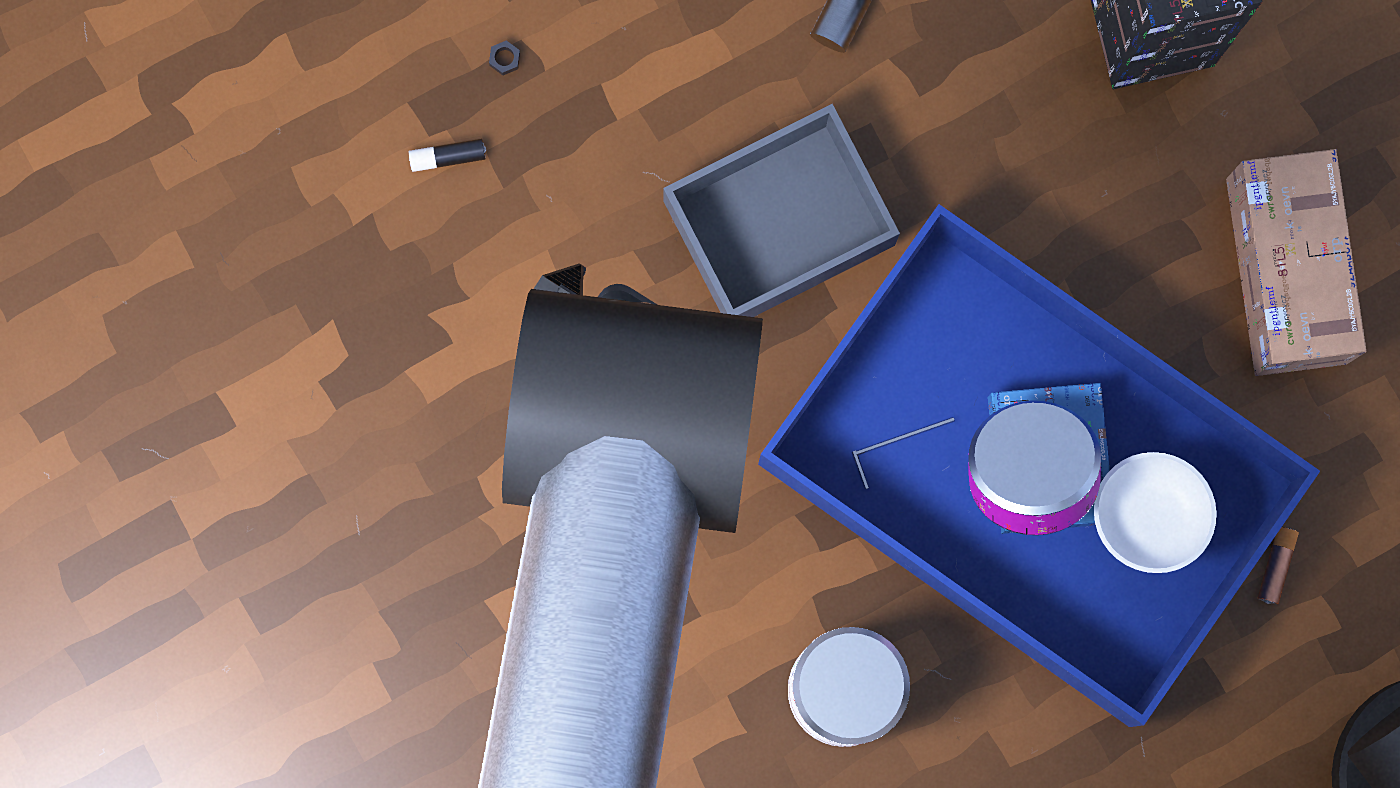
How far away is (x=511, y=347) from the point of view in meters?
2.412

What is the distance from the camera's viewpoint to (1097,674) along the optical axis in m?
2.388

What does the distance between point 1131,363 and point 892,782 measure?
1.043ft

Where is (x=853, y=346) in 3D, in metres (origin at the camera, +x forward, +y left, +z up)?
(2.411, -0.102, 0.032)

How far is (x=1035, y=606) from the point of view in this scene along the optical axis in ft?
7.851

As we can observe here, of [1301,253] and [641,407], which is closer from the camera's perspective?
[641,407]

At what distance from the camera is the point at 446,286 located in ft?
7.929

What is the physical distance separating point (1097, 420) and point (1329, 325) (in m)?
0.162

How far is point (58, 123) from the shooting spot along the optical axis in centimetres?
242.7

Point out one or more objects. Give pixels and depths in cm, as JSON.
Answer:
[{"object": "bin", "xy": [781, 215], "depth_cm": 242.0}, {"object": "nut", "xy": [502, 47], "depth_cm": 242.5}]

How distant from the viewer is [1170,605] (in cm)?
239.4

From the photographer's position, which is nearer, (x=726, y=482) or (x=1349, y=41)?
(x=726, y=482)

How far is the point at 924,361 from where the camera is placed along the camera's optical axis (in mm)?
2410

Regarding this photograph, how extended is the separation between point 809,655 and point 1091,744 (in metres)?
0.226

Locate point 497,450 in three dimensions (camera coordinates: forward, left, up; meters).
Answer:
(2.405, 0.134, -0.038)

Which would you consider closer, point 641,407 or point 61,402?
point 641,407

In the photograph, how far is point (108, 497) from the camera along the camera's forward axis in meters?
2.400

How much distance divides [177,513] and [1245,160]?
0.740 m
